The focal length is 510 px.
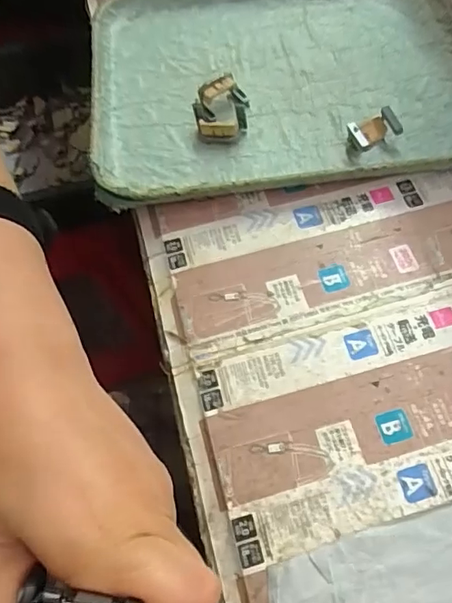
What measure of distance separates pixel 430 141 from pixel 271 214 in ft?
0.488

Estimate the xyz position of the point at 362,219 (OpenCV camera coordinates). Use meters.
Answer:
(0.109, -0.063, 0.394)

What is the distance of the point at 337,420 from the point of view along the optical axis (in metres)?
0.315

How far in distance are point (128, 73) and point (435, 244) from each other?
314 millimetres

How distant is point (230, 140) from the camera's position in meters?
0.434

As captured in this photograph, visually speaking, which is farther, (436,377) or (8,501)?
(436,377)

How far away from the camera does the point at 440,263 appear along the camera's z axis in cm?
36.1

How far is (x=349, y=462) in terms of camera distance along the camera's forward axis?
0.993 ft

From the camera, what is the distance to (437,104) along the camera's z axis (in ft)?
1.446

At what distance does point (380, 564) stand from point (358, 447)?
67 mm

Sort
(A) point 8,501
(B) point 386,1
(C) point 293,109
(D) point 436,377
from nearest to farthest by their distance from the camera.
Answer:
(A) point 8,501 → (D) point 436,377 → (C) point 293,109 → (B) point 386,1

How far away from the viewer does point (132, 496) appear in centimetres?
17.9

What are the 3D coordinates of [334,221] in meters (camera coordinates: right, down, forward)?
(0.087, -0.061, 0.395)

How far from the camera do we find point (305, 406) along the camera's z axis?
324 millimetres

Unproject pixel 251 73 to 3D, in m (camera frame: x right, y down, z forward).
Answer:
(0.027, -0.204, 0.478)

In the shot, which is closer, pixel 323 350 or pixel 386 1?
pixel 323 350

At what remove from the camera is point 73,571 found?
0.523 feet

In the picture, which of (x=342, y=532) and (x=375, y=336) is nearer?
(x=342, y=532)

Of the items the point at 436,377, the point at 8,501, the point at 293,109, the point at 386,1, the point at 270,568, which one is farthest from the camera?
the point at 386,1

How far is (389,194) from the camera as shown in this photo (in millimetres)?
403

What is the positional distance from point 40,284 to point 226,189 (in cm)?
19.5

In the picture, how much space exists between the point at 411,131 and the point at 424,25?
131 mm

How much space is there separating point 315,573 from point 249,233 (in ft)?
0.790
